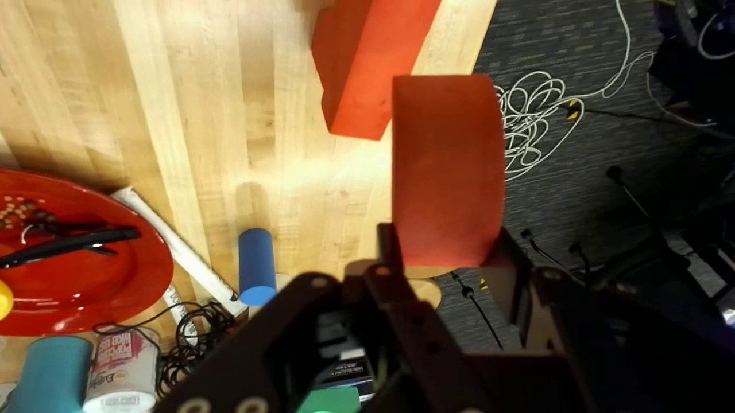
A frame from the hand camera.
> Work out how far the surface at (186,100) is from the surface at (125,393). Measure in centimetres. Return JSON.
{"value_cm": 38}
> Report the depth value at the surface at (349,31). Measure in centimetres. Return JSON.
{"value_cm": 24}
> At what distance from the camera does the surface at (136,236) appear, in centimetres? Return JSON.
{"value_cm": 41}
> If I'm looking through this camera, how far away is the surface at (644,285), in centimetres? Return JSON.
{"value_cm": 213}
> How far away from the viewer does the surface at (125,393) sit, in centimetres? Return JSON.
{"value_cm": 51}
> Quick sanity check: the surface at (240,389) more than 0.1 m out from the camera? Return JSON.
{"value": false}
